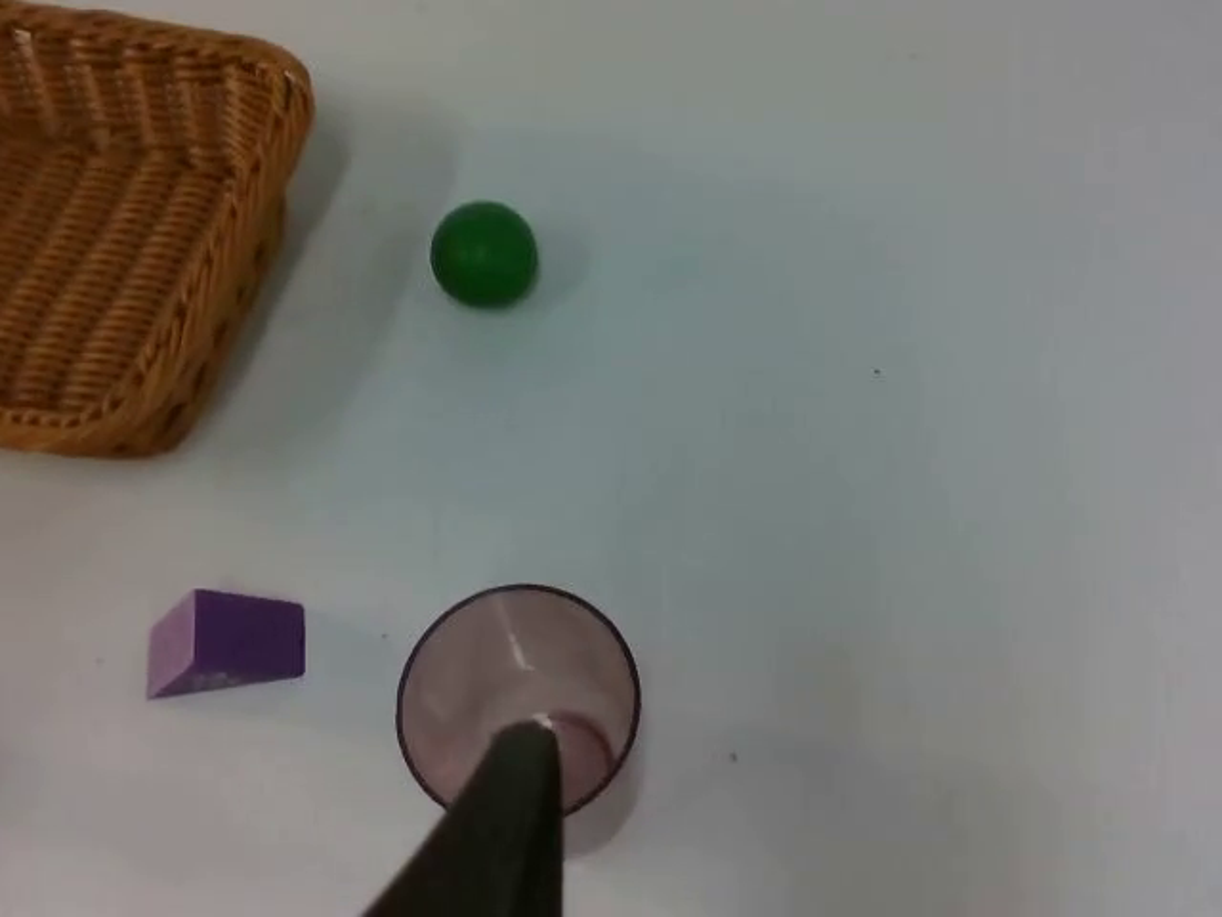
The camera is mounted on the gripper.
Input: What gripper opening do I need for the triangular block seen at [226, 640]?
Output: 3.7 centimeters
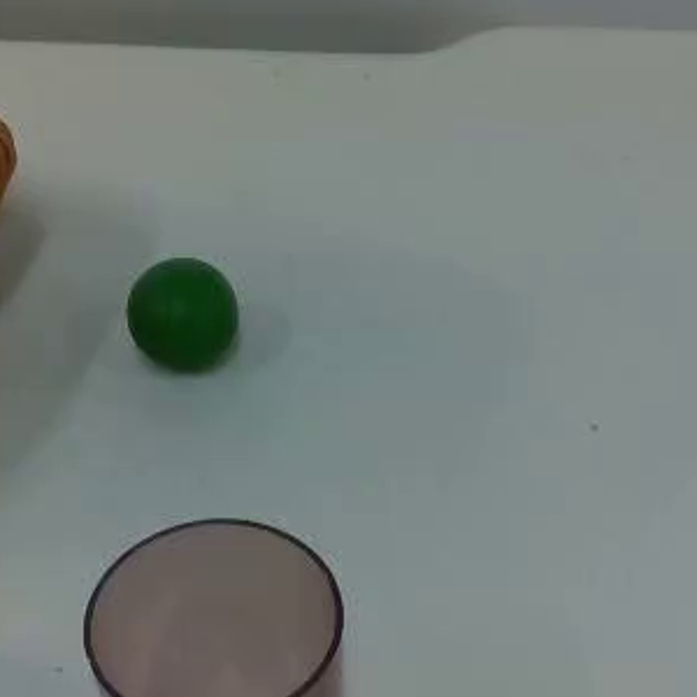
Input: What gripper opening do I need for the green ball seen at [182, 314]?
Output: 4.4 centimeters
